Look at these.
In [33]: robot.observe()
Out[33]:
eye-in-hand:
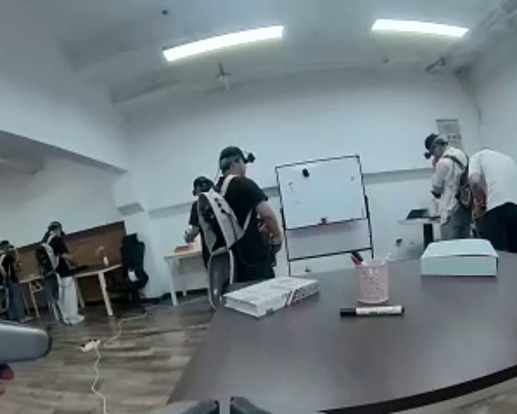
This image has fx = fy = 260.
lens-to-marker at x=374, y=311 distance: 0.55 m.
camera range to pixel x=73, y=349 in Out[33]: 2.10 m.
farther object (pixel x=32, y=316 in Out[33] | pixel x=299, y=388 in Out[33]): Pixel x=32, y=316 in Out[33].
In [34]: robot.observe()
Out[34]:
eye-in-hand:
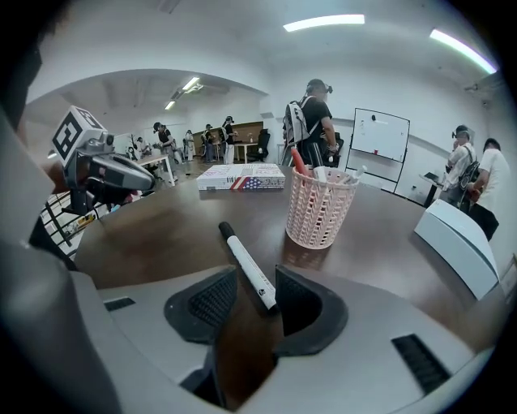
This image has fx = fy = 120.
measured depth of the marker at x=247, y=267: 0.13 m.
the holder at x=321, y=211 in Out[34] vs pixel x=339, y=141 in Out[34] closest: The holder at x=321, y=211 in Out[34].
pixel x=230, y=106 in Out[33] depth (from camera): 3.99 m.
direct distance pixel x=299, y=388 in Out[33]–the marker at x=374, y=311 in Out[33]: 0.31 m.
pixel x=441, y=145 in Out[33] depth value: 2.57 m.
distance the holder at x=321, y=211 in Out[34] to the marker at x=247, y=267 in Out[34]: 0.11 m.
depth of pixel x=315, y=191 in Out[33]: 3.77 m.
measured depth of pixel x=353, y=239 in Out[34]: 0.17 m.
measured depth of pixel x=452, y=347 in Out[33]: 0.36 m.
